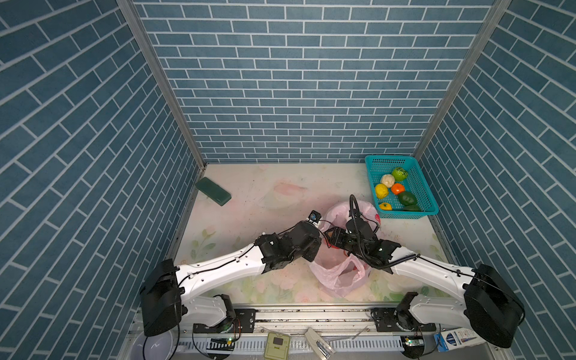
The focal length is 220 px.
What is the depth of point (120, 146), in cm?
70.2
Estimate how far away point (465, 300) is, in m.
0.434
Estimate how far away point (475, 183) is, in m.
0.837
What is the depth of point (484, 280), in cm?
46.9
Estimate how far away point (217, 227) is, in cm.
99.1
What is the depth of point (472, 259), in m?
0.855
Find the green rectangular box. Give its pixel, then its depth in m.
(211, 190), 1.121 m
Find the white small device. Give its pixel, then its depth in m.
(319, 346), 0.692 m
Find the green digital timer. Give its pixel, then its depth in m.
(277, 347), 0.687 m
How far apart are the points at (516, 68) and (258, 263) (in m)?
0.950
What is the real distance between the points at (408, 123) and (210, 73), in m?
0.929
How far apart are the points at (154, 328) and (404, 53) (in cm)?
111.1
